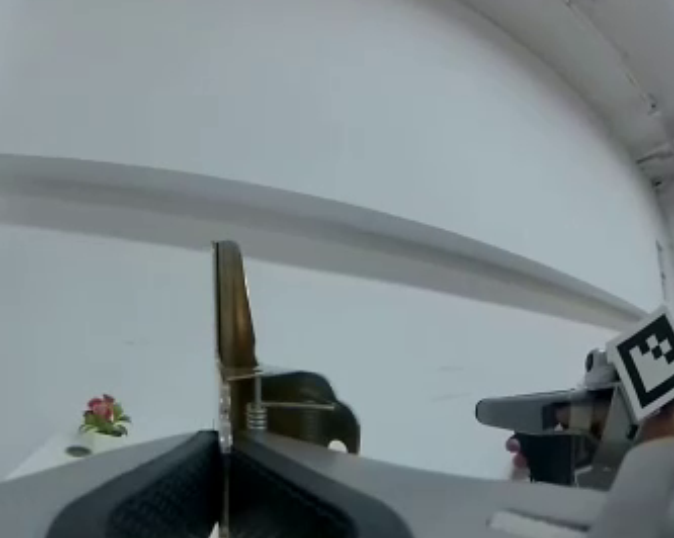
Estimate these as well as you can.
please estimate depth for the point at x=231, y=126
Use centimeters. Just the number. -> 76.5
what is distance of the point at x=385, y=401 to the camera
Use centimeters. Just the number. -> 100.2
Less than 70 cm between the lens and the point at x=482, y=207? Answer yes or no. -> No
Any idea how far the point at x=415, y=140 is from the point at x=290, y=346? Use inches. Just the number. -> 31.9
